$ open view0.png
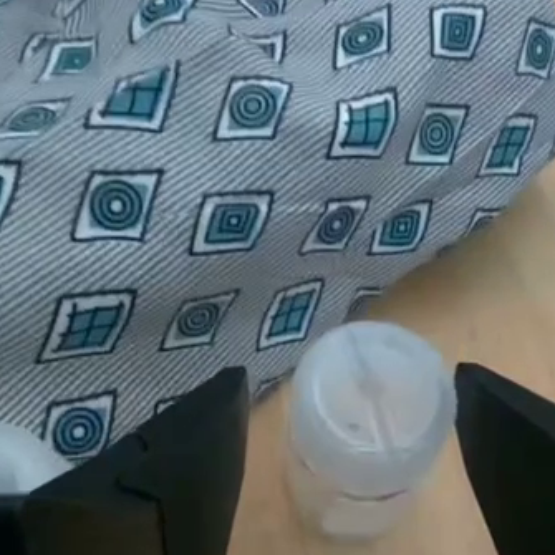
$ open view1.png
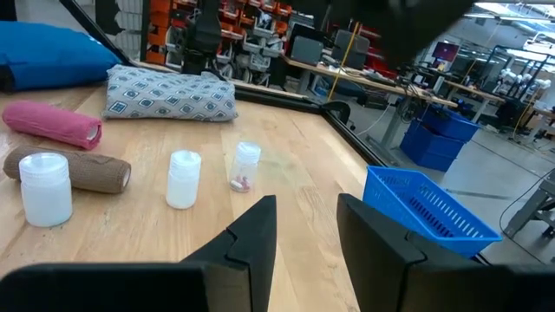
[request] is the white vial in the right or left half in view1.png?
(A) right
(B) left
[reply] (B) left
